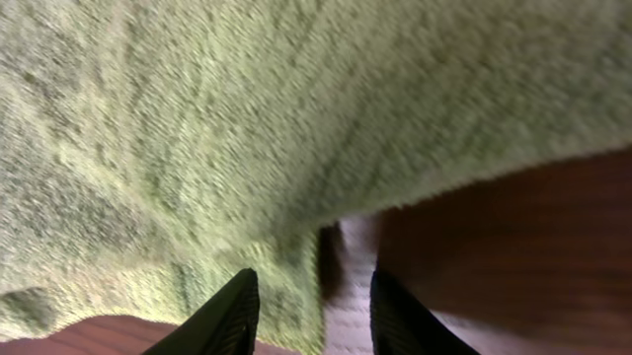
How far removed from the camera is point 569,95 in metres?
0.065

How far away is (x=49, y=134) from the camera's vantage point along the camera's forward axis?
131 millimetres

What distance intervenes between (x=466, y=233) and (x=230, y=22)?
8.5 cm

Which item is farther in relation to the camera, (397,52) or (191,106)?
(191,106)

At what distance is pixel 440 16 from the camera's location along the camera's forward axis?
70 millimetres

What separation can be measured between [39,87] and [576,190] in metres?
0.184

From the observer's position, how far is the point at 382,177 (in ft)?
0.270

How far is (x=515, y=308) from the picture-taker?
0.081m

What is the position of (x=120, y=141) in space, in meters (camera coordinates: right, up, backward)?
(-0.067, 0.012, -0.111)

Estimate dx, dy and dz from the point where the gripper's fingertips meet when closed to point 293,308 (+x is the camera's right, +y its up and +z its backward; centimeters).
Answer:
(-0.6, -0.7, -0.6)

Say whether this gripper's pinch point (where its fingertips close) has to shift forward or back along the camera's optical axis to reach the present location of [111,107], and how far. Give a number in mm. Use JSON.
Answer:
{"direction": "forward", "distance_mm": 18}

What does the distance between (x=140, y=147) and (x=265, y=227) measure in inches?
2.04

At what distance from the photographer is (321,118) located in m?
0.085

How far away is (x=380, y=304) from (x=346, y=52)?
0.209 ft

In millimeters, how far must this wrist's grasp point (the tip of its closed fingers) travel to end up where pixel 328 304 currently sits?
11

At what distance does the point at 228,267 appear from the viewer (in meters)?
0.105

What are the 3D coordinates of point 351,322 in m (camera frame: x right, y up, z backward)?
(0.012, -0.047, -0.102)

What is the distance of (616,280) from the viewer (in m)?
0.071

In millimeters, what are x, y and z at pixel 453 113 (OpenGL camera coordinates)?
(32, 14, -73)

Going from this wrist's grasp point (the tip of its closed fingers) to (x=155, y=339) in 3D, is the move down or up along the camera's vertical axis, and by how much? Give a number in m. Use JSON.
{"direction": "down", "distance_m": 0.040}

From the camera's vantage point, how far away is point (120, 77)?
109mm

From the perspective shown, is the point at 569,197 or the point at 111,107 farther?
the point at 111,107

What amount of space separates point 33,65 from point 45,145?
32 mm
